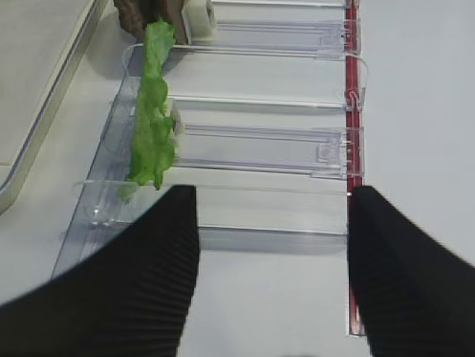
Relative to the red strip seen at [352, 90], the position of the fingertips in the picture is lower.
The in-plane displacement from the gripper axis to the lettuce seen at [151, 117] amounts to 67mm to the left and 27mm down.
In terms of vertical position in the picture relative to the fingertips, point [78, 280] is further down.
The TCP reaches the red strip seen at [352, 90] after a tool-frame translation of 62mm to the right, 53mm down and 249mm forward.
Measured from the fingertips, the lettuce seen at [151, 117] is 148mm away.
